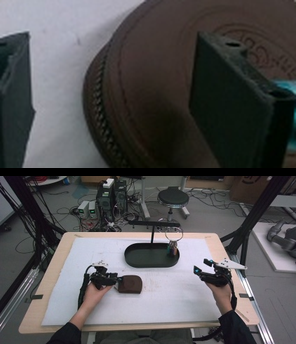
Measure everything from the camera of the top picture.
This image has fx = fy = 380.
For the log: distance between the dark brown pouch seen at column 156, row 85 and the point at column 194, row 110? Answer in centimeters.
1.3 cm
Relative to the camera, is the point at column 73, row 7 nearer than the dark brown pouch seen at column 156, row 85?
no
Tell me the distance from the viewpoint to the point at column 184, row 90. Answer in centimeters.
12.1 cm
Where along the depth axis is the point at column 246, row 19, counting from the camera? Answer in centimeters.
15.1 cm
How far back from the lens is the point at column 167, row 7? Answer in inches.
5.3 in
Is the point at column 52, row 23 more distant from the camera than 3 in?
yes
